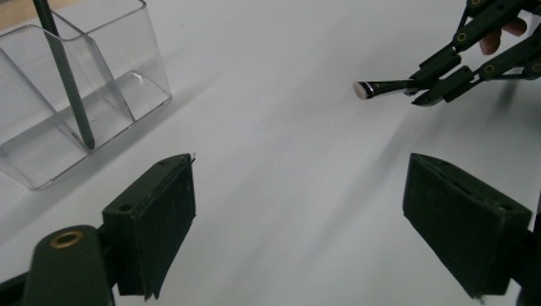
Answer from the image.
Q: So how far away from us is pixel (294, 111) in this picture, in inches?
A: About 10.1 inches.
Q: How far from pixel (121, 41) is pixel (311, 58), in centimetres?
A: Looks like 19.0 centimetres.
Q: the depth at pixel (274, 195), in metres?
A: It's about 0.208 metres away.
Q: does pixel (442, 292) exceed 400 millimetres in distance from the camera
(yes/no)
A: No.
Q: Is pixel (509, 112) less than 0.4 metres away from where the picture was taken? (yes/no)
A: Yes.
